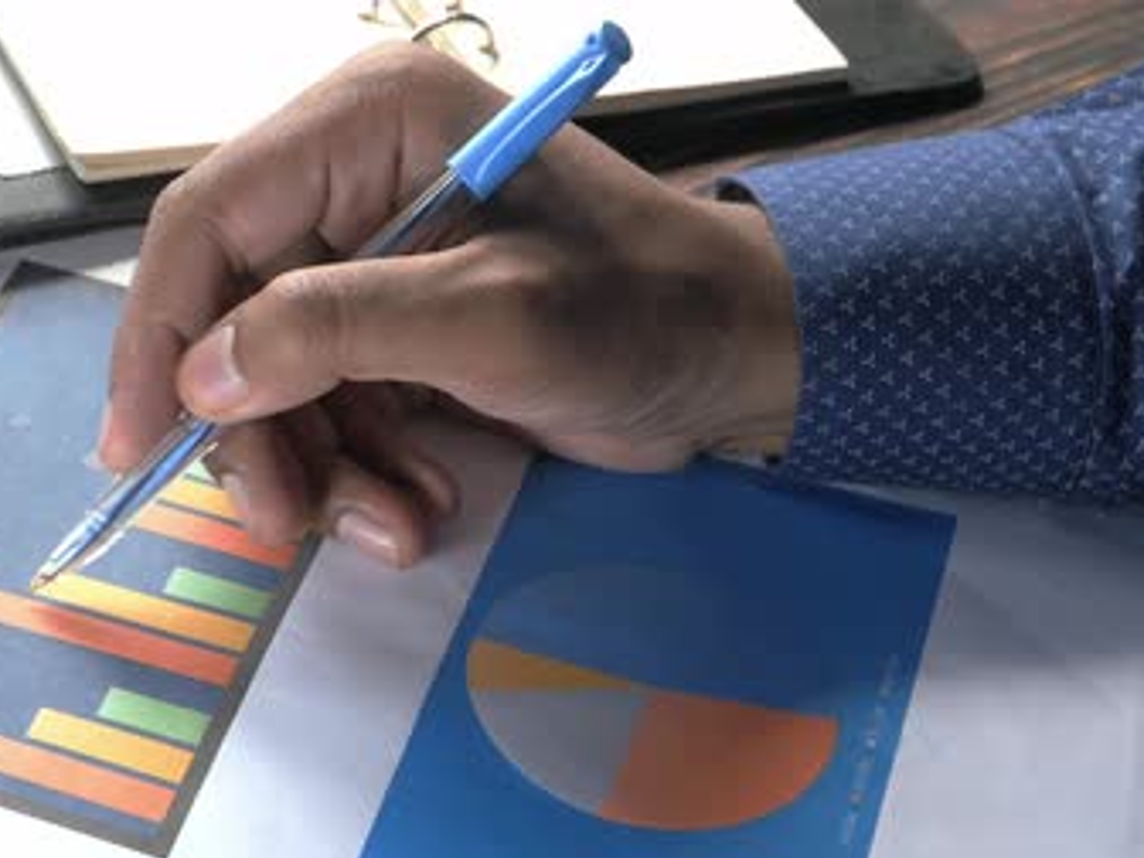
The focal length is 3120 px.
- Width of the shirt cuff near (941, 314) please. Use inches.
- Around 2.8 in
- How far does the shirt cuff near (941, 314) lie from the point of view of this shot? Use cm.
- Around 60.0 cm
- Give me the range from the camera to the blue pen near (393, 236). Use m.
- Around 0.574 m
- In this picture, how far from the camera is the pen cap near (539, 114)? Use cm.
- Around 56.0 cm
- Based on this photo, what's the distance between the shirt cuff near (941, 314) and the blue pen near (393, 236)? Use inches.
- Around 4.3 in
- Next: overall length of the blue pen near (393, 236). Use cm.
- Around 14.6 cm
